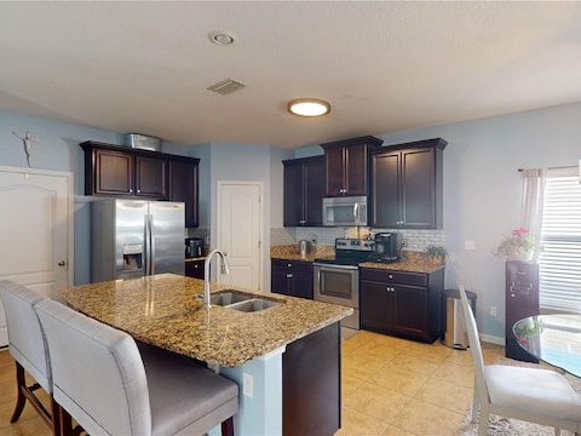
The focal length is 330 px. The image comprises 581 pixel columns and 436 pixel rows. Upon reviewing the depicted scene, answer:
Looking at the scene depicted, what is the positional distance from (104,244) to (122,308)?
7.73ft

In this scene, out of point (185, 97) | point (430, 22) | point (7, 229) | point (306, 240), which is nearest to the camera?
point (430, 22)

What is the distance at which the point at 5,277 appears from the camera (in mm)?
3870

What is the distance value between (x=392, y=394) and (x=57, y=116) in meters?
4.53

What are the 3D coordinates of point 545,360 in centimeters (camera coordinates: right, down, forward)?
(140, 78, 170)

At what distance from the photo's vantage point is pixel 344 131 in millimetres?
4404

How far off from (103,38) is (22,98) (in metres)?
1.83

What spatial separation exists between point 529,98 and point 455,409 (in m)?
2.90

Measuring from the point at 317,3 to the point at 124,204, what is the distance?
3.19 metres

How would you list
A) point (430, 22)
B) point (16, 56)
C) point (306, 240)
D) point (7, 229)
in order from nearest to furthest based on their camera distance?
point (430, 22), point (16, 56), point (7, 229), point (306, 240)

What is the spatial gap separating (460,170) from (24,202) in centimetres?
508

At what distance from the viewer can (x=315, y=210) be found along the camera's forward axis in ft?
16.9

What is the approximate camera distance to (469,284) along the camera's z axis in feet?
12.5

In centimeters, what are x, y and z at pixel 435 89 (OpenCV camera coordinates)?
(132, -117, 289)

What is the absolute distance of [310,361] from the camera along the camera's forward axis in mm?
1779

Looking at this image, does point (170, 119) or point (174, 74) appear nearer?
point (174, 74)

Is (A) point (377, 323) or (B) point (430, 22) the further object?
(A) point (377, 323)

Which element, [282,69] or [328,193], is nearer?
[282,69]

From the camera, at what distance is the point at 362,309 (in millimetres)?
4103

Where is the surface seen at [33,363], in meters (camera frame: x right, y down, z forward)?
(-1.50, 0.86, 2.08)

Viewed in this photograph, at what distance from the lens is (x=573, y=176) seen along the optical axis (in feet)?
10.3

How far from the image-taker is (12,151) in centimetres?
394

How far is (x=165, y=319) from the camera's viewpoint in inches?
72.1
